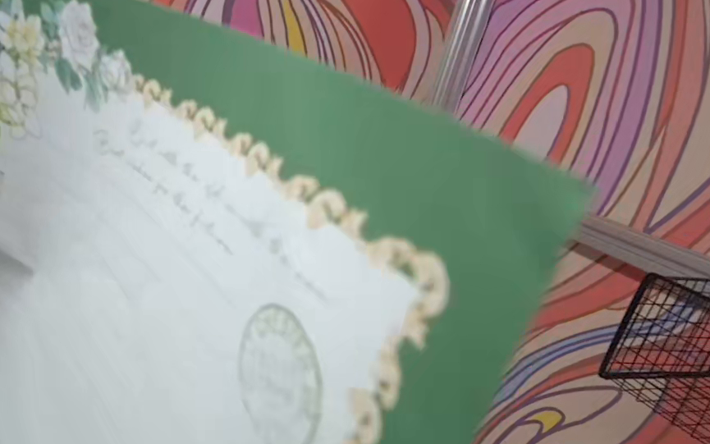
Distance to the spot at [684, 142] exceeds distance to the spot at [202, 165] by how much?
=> 62.6cm
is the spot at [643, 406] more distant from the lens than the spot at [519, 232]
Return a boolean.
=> true
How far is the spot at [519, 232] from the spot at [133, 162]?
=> 6.0cm
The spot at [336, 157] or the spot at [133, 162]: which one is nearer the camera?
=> the spot at [336, 157]
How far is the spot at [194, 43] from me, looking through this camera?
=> 7.1cm
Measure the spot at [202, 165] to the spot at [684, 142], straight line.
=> 71.1cm
